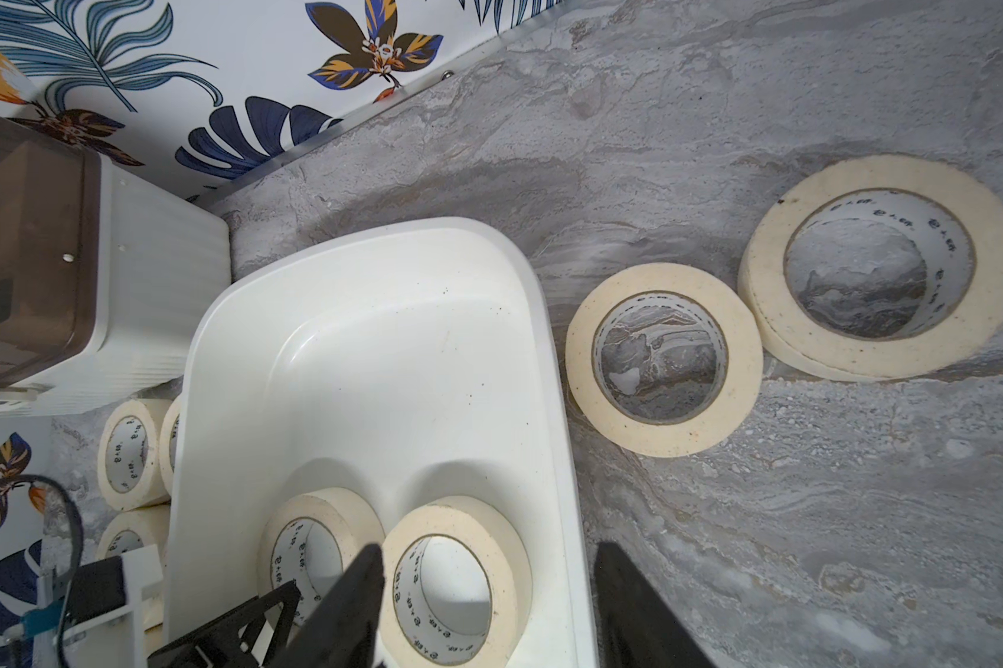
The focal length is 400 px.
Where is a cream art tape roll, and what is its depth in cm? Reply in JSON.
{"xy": [918, 196], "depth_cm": 21.7}
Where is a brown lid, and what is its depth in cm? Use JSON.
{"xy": [25, 267], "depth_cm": 31.8}
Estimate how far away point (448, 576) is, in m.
0.321
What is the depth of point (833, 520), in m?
0.237
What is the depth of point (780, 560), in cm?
24.4
